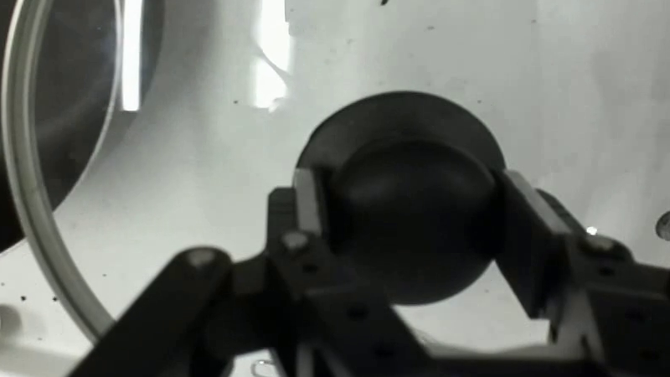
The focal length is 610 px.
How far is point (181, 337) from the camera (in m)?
0.096
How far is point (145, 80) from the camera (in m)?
0.346
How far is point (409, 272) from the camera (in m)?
0.152
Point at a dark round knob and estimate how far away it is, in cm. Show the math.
Pixel: (410, 188)
Opposite edges: (411, 141), (411, 304)
Size in the image = 304 - 141 = 163 px
Real size ≈ 4.1 cm
Distance from the camera = focal length * real size / size in the image = 610 * 4.1 / 163 = 15.3 cm
